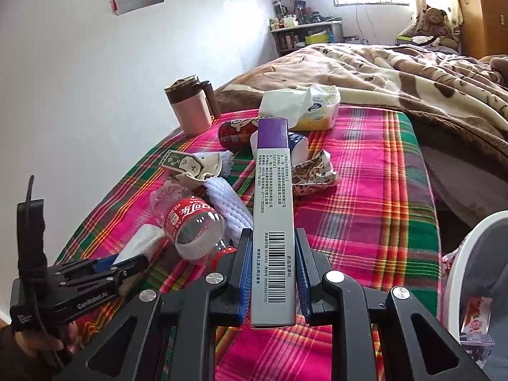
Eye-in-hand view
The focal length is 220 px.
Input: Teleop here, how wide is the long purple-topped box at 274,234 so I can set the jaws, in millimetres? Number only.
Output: 20
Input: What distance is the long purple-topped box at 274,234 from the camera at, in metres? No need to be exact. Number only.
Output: 0.11
